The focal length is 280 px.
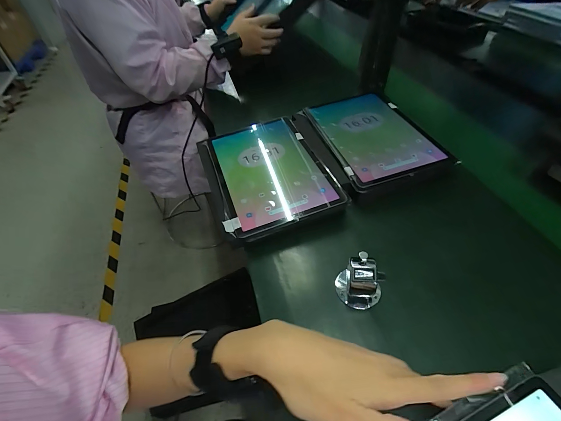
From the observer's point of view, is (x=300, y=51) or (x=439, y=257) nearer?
(x=439, y=257)

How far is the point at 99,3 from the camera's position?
640mm

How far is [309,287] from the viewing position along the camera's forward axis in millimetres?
374

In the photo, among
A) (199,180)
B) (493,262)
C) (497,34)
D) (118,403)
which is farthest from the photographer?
(497,34)

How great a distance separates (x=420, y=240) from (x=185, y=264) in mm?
1237

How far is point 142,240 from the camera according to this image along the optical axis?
140.5 centimetres

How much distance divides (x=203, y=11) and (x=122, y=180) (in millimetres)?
1220

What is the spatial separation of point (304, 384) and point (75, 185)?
7.132ft

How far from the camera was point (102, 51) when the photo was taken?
724 millimetres

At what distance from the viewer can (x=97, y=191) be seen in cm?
181.5

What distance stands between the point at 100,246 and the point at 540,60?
7.071 ft

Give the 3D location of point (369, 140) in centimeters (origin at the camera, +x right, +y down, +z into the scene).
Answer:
(15.6, -12.4, 50.1)

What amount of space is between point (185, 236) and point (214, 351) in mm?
1242

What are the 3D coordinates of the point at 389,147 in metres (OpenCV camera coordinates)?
(0.183, -0.106, 0.480)

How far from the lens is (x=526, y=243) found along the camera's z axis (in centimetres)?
34.9

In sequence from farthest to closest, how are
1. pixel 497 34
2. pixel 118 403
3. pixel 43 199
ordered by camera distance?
pixel 43 199 > pixel 497 34 > pixel 118 403

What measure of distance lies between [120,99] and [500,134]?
1.174 meters

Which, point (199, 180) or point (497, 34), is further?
point (497, 34)

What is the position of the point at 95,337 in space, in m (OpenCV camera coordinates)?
(-0.169, 0.116, 0.260)

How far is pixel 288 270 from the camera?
0.381 m

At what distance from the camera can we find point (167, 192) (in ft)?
3.280

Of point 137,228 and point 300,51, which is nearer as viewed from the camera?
point 300,51

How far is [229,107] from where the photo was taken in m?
0.896
